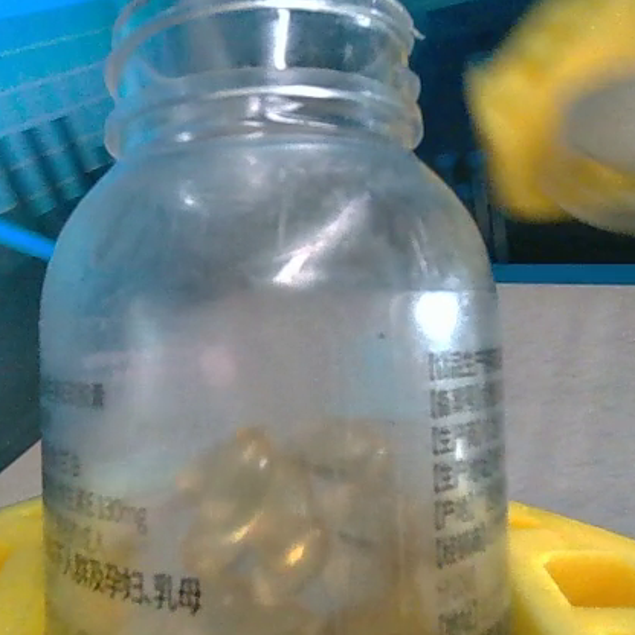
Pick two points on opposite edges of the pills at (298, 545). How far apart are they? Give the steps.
Physical size ≈ 2.0 cm
Edge pixels: (180, 545), (417, 545)
Size in the image = 417 - 180 = 237 px
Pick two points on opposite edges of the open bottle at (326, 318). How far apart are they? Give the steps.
Physical size ≈ 4.6 cm
Edge pixels: (40, 326), (496, 314)
Size in the image = sqrt((496 - 40)^2 + (326 - 314)^2) = 456 px
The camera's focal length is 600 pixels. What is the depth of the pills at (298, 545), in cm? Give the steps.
Depth = focal length * physical size / size in the image = 600 * 2.0 / 237 = 5.1 cm
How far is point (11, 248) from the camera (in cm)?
60.9
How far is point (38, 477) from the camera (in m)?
0.576
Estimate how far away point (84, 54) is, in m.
0.674
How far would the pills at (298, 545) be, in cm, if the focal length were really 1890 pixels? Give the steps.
Depth = focal length * physical size / size in the image = 1890 * 2.0 / 237 = 15.9 cm
